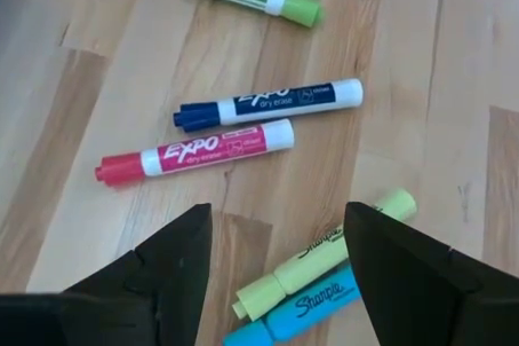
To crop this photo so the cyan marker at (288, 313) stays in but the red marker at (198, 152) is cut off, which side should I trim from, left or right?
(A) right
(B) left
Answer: B
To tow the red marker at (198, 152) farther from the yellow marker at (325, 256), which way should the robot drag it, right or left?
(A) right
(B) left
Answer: B
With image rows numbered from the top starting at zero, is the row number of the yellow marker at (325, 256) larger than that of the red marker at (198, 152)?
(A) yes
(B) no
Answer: A
